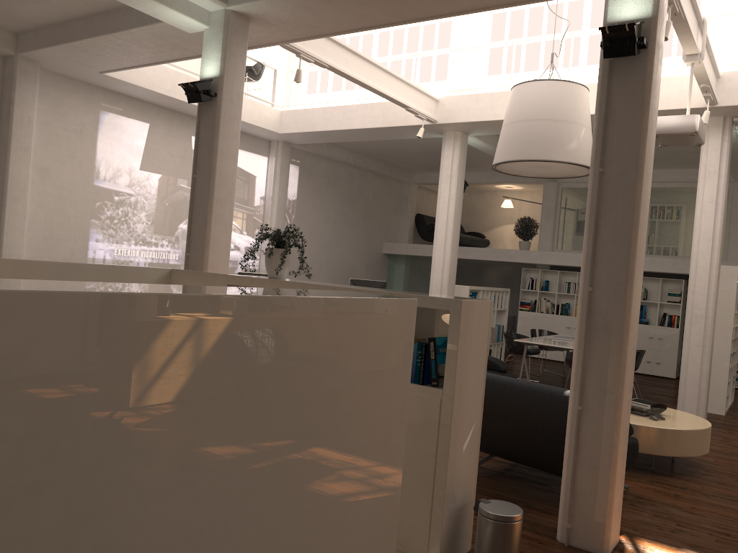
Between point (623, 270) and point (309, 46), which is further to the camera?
point (309, 46)

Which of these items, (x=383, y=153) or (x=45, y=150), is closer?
(x=45, y=150)

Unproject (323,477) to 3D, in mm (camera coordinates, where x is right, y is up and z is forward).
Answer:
(-227, -1017, 3227)

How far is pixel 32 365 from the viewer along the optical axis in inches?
76.2

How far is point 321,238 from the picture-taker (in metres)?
17.6

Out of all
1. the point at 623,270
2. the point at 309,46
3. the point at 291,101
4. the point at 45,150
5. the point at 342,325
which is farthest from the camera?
the point at 291,101

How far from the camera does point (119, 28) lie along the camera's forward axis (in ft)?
28.5

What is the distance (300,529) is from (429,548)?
1.71 metres

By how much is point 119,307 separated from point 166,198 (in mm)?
11677

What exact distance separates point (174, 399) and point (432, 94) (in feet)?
34.7

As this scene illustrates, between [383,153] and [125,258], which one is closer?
[125,258]

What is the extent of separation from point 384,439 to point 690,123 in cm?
598

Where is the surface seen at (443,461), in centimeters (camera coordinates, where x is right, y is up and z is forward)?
(52, -128, 444)

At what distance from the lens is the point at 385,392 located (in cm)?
366

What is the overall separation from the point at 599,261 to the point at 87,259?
979 centimetres

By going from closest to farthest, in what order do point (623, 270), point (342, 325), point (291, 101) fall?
point (342, 325) → point (623, 270) → point (291, 101)

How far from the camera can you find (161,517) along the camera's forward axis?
2388 millimetres

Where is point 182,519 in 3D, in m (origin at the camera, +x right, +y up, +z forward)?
(-0.72, -0.94, 2.48)

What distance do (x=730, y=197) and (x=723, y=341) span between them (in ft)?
19.2

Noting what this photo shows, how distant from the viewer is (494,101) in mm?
11650

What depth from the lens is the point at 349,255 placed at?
18794 millimetres

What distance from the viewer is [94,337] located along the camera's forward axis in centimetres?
210

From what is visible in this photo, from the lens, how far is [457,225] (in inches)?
513
